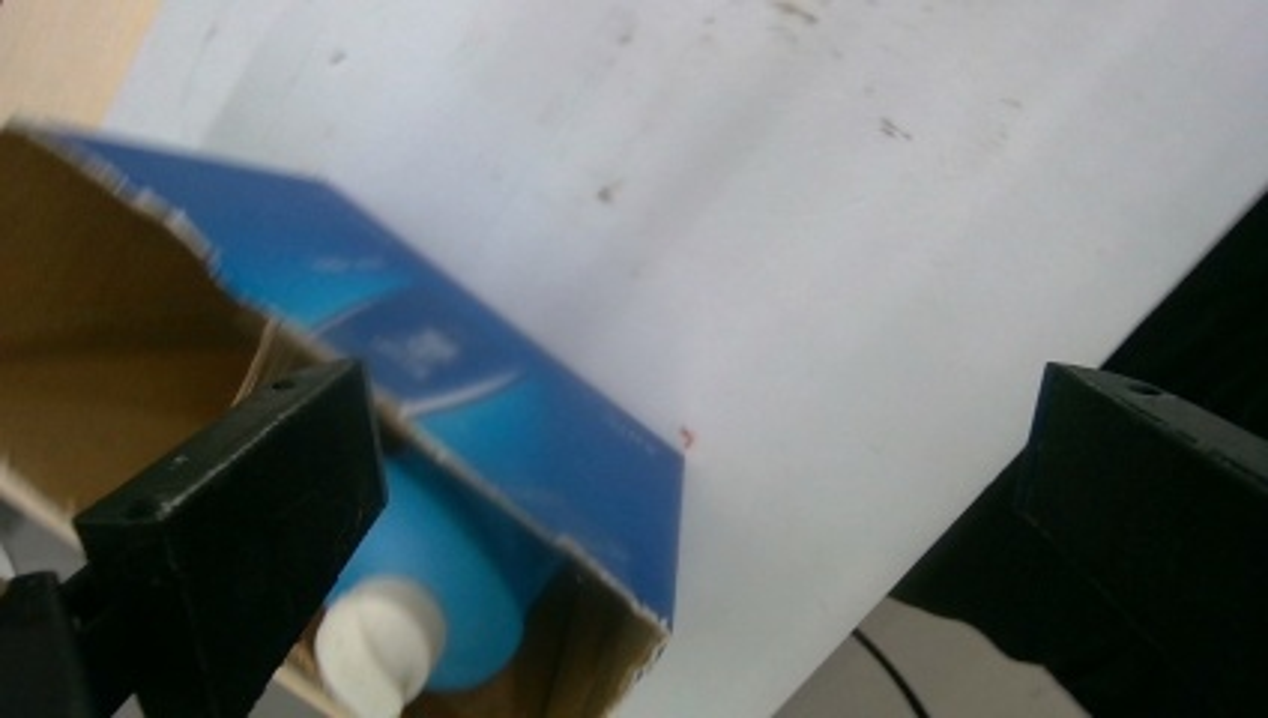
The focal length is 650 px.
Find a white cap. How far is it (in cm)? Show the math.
Pixel: (381, 635)
Edge pixels: (336, 605), (424, 682)
Span in pixels = sqrt((424 - 336)**2 + (682 - 605)**2) = 117 px
Actual span ~ 3.1 cm
Depth = focal length * actual span / span in pixels = 650 * 3.1 / 117 = 17.2 cm
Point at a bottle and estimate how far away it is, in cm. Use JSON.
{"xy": [447, 575], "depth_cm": 19.2}
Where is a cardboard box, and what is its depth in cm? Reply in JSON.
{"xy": [168, 291], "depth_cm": 29.2}
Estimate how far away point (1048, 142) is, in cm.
31.3
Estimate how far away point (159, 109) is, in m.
0.343
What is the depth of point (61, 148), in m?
0.199
